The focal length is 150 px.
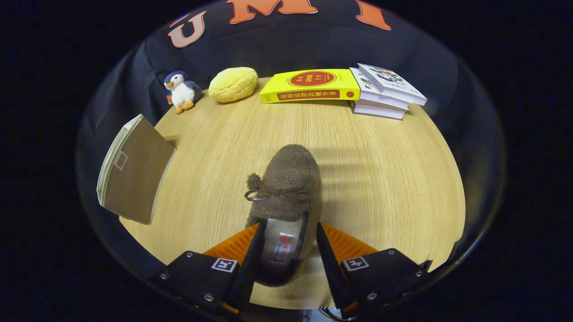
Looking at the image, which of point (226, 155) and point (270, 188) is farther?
point (226, 155)

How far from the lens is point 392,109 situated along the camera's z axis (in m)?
0.274

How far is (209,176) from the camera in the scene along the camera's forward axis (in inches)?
10.80

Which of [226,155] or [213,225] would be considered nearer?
[213,225]

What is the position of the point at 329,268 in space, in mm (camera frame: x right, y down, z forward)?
(26, 81, 76)

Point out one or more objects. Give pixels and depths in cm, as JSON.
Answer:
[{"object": "penguin toy", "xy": [181, 91], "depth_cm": 38.1}]

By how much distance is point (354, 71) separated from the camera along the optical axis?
1.038 feet

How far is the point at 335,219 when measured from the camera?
20.6 cm

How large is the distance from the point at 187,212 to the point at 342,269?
11.91 inches

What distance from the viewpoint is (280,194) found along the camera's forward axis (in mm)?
159

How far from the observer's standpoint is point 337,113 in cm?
31.4

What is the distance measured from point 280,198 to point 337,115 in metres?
0.263

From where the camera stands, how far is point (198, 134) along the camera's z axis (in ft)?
1.156

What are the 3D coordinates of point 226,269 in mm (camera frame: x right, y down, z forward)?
(-38, 68, 58)

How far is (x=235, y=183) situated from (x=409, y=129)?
42.2cm

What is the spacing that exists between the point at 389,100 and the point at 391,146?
136 mm

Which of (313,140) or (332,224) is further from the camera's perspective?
(313,140)

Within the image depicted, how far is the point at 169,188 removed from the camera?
0.270m
